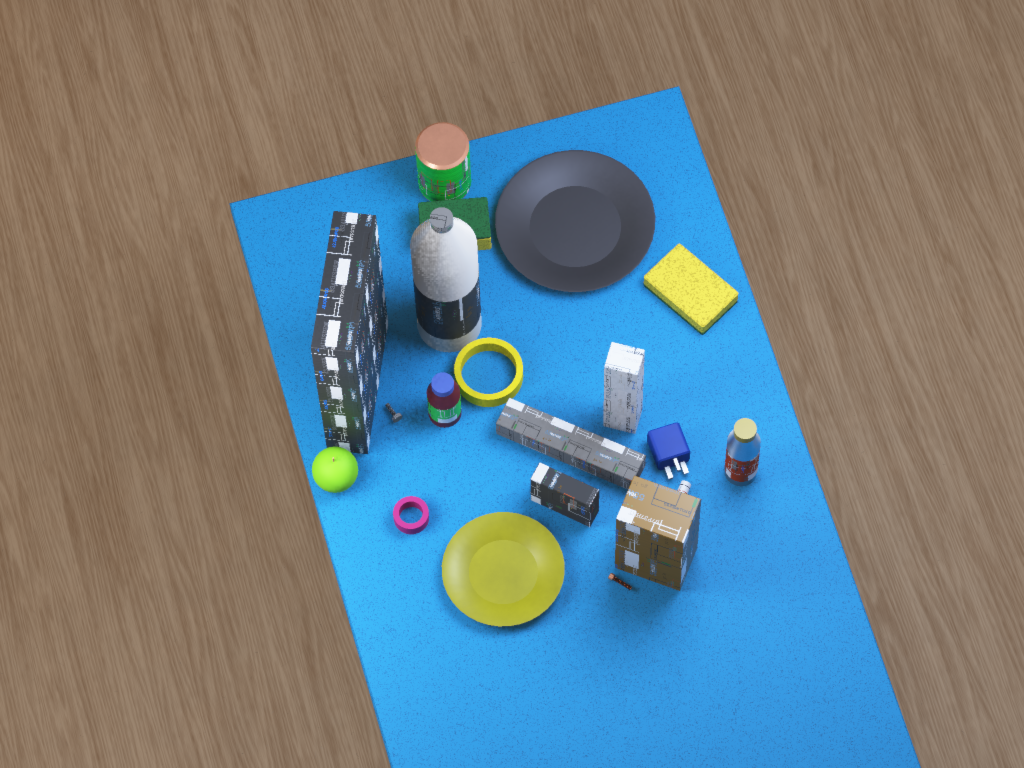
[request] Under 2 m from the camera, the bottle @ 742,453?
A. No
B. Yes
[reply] A
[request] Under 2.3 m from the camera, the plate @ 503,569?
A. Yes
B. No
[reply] B
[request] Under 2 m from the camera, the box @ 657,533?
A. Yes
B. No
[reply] B
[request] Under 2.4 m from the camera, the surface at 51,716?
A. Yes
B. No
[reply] B
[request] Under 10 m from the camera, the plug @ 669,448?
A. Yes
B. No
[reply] A
